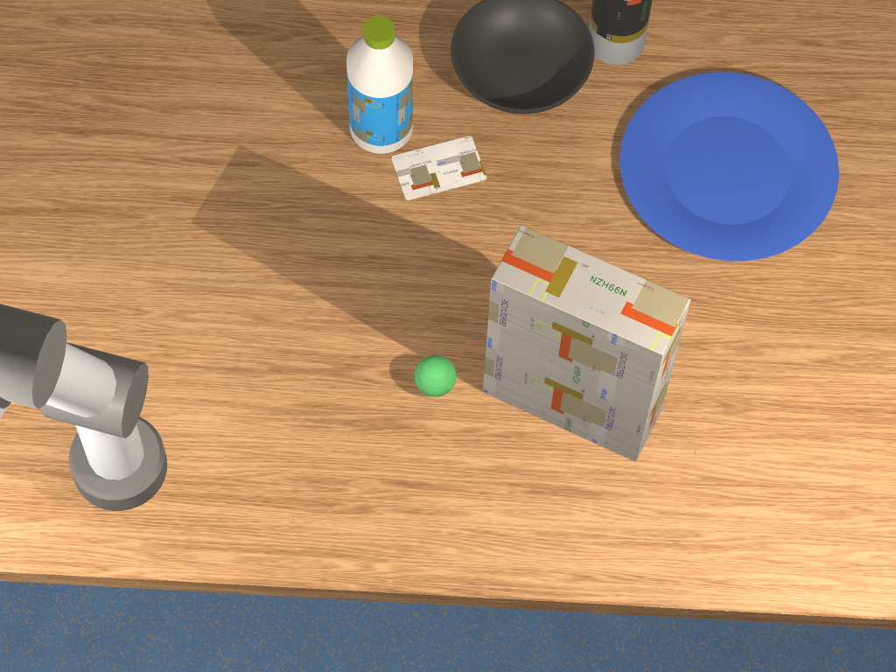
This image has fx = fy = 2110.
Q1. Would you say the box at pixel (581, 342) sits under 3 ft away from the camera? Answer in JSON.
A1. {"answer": false}

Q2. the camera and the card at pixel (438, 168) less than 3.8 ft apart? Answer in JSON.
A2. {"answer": false}

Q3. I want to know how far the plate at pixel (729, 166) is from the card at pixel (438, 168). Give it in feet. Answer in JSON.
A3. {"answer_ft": 1}

